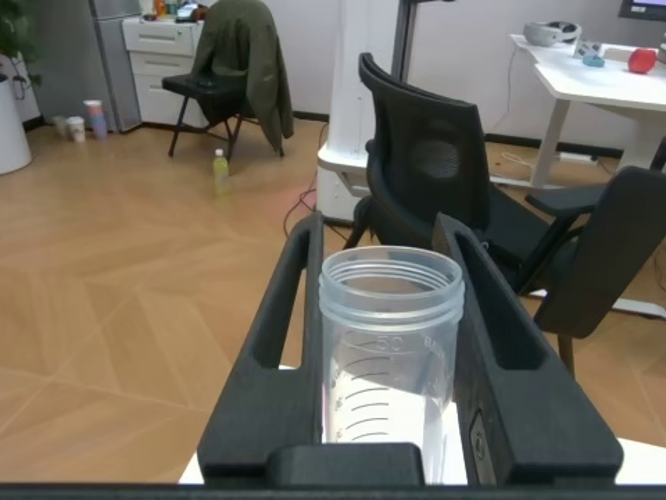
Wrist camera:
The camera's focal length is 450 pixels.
Along the camera's viewing axis, the spot at (x=430, y=99) is 0.69 m out.
Along the camera's viewing axis, the spot at (x=262, y=217) is 1.95 m out.
Along the camera's viewing axis, the spot at (x=493, y=206) is 1.15 m out.
Along the camera's viewing axis, the spot at (x=192, y=206) is 2.00 m out.
